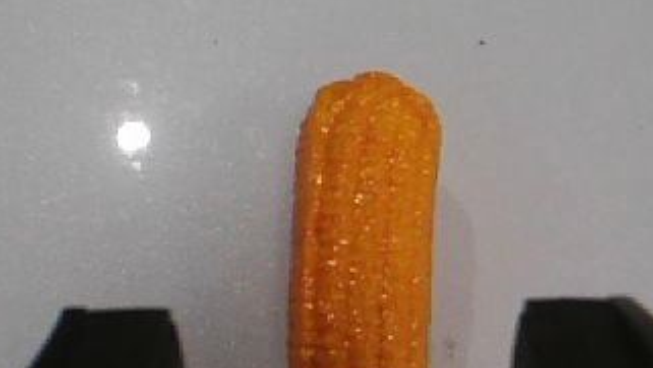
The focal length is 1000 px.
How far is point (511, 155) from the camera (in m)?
0.34
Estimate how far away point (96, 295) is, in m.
0.32
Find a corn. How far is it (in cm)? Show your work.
Location: (363, 297)
Edge pixels: (289, 302), (431, 310)
Size in the image = √((431 − 289)² + (310 − 302)²) = 142 px
True size ≈ 4.0 cm
Distance = focal length × true size / size in the image = 1000 × 4.0 / 142 = 28.2 cm
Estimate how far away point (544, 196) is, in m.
0.33
